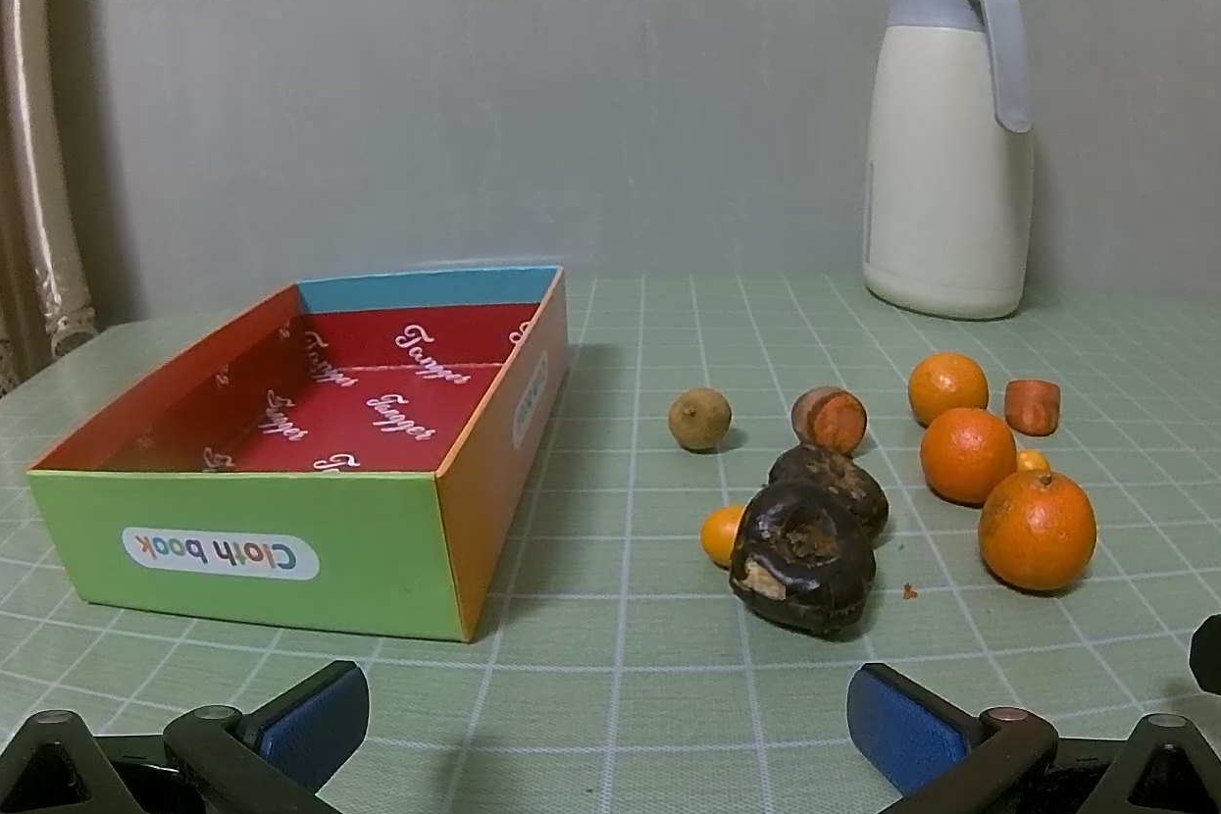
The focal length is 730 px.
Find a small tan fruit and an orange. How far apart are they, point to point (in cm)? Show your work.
Small tan fruit: at (700, 414), depth ≈ 30.5 cm
Orange: at (1039, 520), depth ≈ 20.5 cm
Offset in the image plane ≈ 10.7 cm
Depth offset = 30.5 - 20.5 = 10.0 cm
Distance = √(offset in the image plane² + depth offset²) = √(10.7² + 10.0²) = 14.6 cm
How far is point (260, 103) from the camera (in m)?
0.557
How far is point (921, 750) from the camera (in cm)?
10.5
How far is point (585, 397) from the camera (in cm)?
37.7
